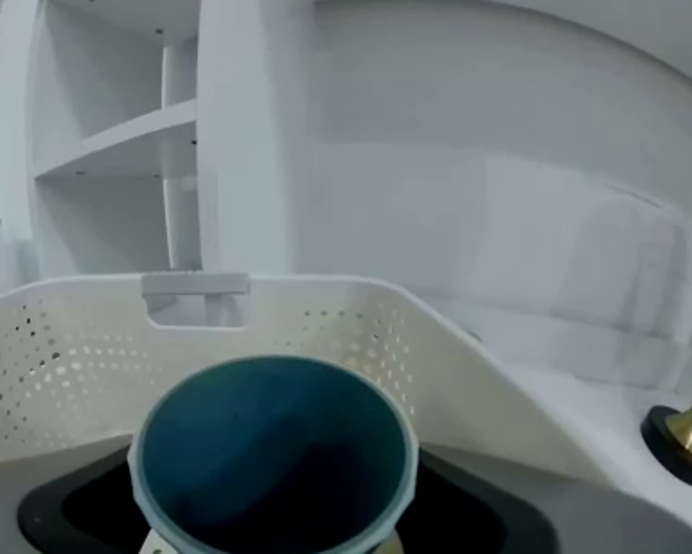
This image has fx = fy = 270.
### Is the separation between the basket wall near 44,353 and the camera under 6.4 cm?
no

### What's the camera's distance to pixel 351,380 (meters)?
about 0.089 m

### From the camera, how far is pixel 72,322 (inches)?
about 5.1 in

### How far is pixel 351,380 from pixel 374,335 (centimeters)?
about 8.4 cm

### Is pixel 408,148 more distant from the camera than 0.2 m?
yes

